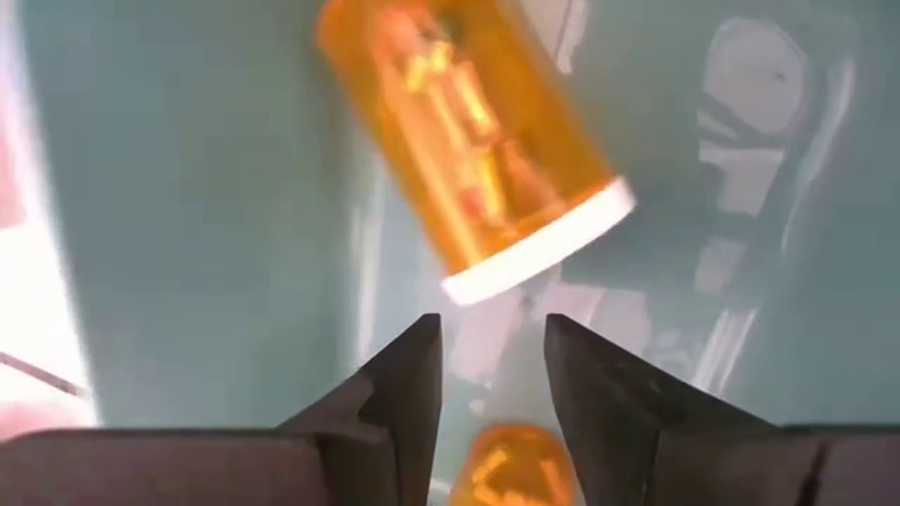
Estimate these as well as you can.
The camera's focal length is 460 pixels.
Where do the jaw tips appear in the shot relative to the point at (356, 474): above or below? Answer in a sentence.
In the shot, the jaw tips are above the point at (356, 474).

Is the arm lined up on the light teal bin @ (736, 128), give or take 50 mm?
No.

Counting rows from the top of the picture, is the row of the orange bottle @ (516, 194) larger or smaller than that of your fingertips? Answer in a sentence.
The row number is smaller for the orange bottle @ (516, 194).

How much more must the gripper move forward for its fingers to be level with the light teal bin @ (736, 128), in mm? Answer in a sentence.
That'd be 9 mm.

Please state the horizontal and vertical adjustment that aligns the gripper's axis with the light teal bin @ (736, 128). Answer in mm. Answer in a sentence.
Go 53 mm to the right and 48 mm up.

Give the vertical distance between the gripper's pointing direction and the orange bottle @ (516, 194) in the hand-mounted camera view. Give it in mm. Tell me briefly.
About 35 mm up.

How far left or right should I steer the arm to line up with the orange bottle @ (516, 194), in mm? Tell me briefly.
Close to 3 mm to the right.

